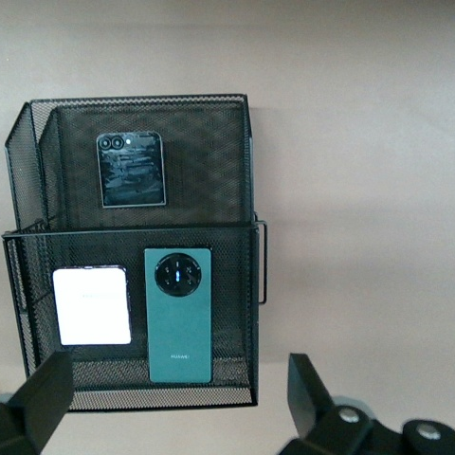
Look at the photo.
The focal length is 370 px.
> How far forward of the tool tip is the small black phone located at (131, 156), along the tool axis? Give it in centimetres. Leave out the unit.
31.0
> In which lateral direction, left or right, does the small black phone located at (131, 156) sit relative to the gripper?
left
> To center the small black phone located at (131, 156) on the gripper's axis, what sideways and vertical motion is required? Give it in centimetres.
left 8.2; up 11.5
